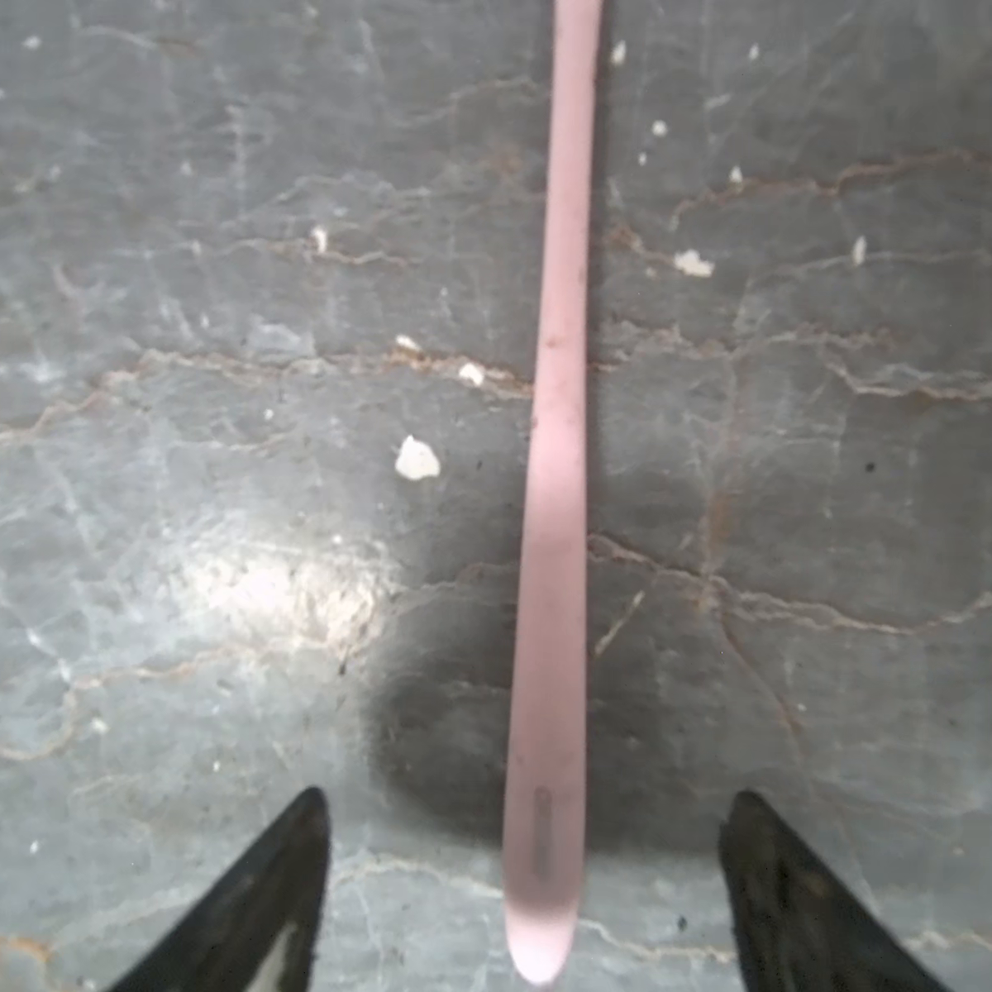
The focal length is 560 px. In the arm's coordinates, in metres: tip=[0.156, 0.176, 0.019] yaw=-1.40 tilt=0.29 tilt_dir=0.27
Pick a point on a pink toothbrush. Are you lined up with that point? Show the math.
Pink toothbrush: pixel (546, 655)
Going straight down, the gripper lands at: (542, 764)
Gap right in the picture ≈ 0.000 m
Gap up in the picture ≈ 0.024 m
Picture right, in the arm's axes = (cos(yaw), sin(yaw)) = (cos(-1.40), sin(-1.40)) = (0.170, -0.985)
Picture up, in the arm's axes = (-sin(yaw), cos(yaw)) = (0.985, 0.170)
Move = gap right × picture right + gap up × picture up = 0.000 × (0.170, -0.985) + 0.024 × (0.985, 0.170) = (0.024, 0.004) m
Goal = tip + move = (0.156, 0.176) + (0.024, 0.004) = (0.180, 0.180) m
Distance to move = √(0.024² + 0.004²) = 0.024 m
Lined up (within 0.02 m)? 0.024 ≥ 0.02, so no
